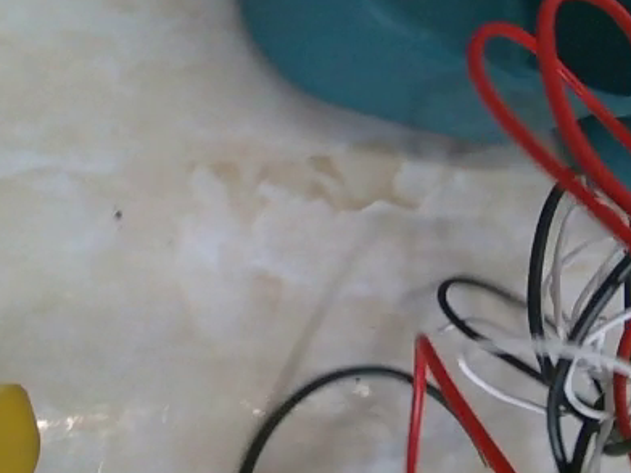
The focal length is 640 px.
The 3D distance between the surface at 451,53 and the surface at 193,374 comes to 111 mm.
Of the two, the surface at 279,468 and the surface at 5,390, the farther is the surface at 279,468.
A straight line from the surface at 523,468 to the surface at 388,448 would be 60 mm long.
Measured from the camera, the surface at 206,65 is 203 mm away.
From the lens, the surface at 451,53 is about 163 mm away.
